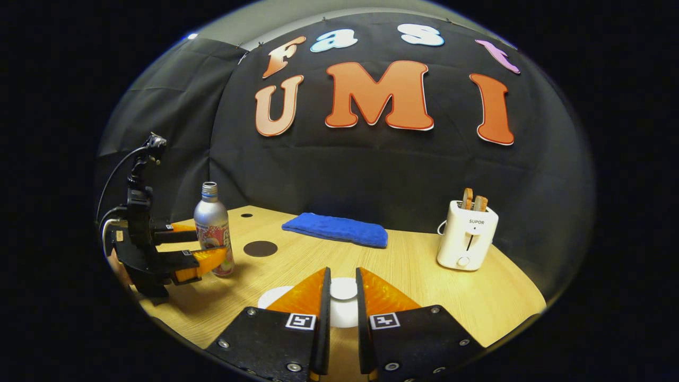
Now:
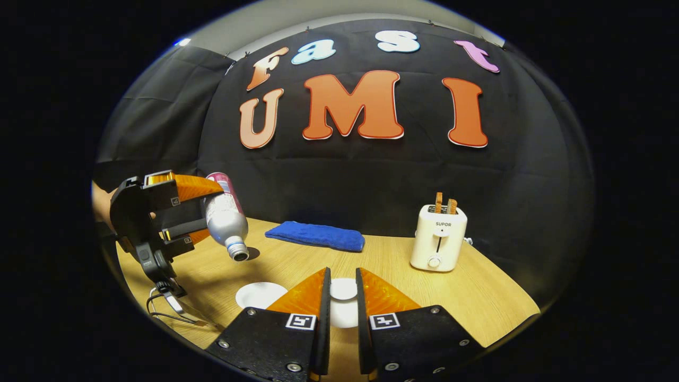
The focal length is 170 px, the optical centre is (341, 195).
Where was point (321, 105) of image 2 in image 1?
[346, 92]
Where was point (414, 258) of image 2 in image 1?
[441, 255]
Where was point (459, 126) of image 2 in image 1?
[487, 121]
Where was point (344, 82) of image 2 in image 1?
[370, 70]
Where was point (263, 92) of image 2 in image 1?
[281, 79]
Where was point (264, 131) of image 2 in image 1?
[282, 118]
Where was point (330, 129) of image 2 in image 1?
[356, 117]
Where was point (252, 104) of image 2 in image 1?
[268, 91]
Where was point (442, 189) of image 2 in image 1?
[469, 185]
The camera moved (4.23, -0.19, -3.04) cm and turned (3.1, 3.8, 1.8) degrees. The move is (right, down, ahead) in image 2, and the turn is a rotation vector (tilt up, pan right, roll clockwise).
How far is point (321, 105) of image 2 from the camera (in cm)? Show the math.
In image 1: (346, 92)
Lens distortion: too large to triangulate
Depth by eye ≈ 53.5 cm
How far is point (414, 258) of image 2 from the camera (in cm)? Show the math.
In image 1: (441, 255)
Lens distortion: too large to triangulate
Depth by eye ≈ 35.6 cm
